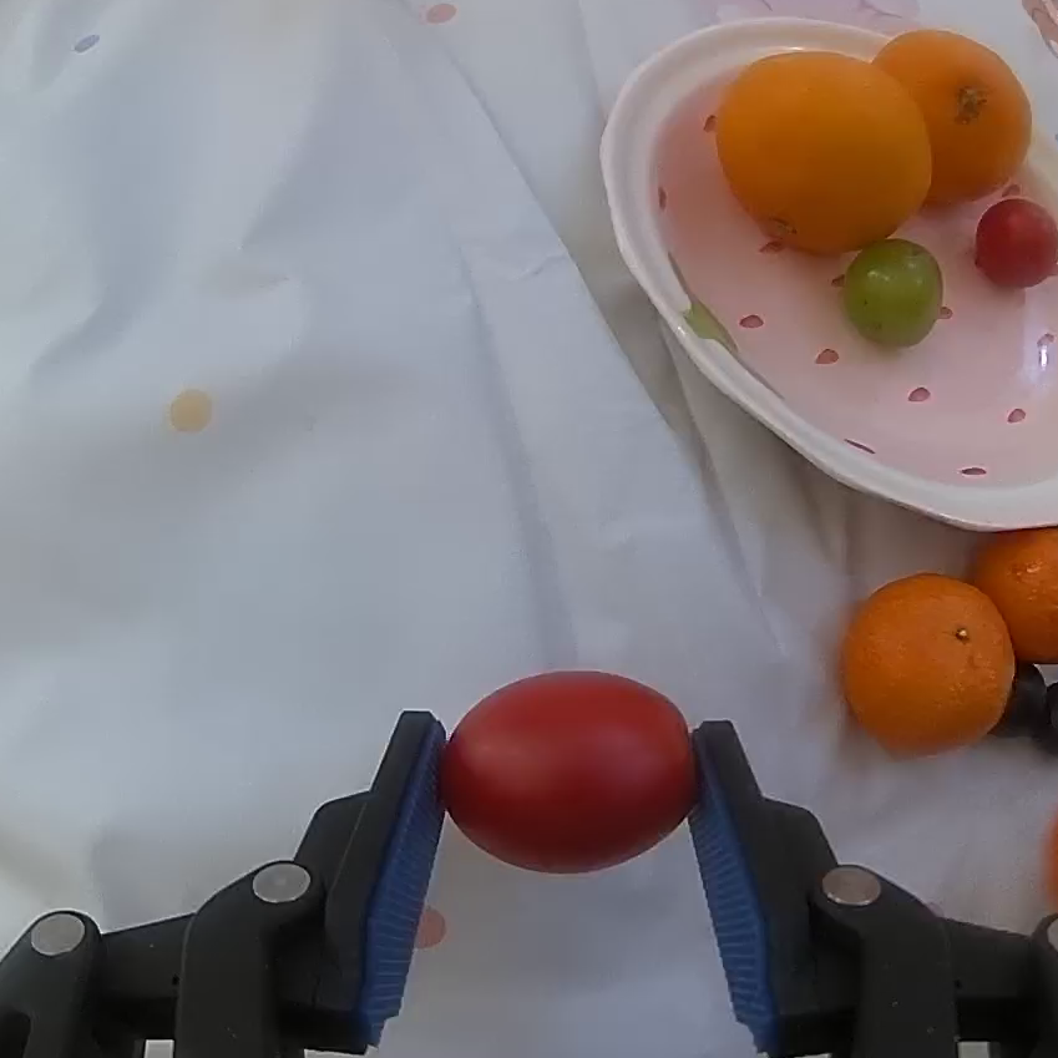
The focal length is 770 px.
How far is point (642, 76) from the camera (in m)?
0.20
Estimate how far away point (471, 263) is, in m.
0.19
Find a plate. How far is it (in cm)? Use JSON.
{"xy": [1026, 411], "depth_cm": 21.0}
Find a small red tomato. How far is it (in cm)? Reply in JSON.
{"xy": [561, 772], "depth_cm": 10.5}
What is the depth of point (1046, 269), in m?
0.21
